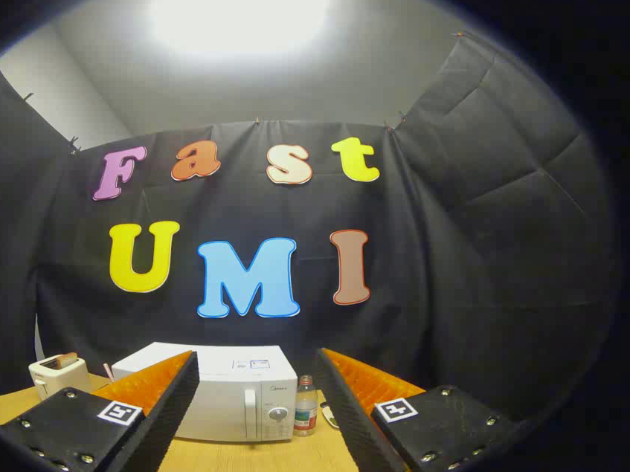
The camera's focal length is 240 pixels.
Prompt: Out of the shut microwave located at column 223, row 397 and pixel column 308, row 172, which is closer in?
a: pixel column 308, row 172
b: the shut microwave located at column 223, row 397
Response: b

Prompt: Report the depth difference of pixel column 166, row 123 with respect to pixel column 342, row 177.
a: 44.3 inches
b: 77.0 inches
Response: a

Prompt: Can you tell if pixel column 210, row 408 is more than 7 inches away from the camera?
a: Yes
b: No
Response: a

Prompt: Camera distance of pixel column 238, row 237?
a: 15.8 inches
b: 128.0 inches
c: 63.8 inches
d: 31.8 inches
Response: d

